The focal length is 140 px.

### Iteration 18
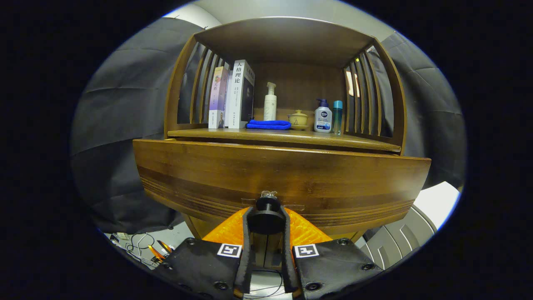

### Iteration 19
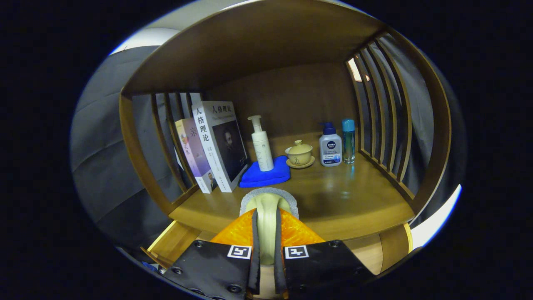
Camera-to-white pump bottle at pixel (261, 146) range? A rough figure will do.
370 mm
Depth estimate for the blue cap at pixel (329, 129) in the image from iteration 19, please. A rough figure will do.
319 mm
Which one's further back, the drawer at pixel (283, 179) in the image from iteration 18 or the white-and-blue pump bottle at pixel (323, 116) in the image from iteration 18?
The white-and-blue pump bottle
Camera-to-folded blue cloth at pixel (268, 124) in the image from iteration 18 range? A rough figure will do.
402 mm
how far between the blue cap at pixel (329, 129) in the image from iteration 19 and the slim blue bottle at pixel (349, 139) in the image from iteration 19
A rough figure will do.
65 mm
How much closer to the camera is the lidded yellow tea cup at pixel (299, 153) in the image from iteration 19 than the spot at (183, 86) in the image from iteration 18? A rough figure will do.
338 mm
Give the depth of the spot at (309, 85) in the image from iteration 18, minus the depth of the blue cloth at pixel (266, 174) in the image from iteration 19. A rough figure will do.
153 mm
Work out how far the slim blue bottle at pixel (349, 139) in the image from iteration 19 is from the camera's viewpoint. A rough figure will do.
320 mm
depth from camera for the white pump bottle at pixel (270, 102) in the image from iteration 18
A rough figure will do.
438 mm
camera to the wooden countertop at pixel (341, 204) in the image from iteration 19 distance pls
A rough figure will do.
209 mm
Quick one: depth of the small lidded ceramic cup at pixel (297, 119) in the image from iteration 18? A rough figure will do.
446 mm
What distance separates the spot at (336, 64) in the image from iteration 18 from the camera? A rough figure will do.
411 mm
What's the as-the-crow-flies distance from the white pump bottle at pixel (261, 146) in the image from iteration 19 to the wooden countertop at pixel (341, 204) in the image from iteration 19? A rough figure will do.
258 mm
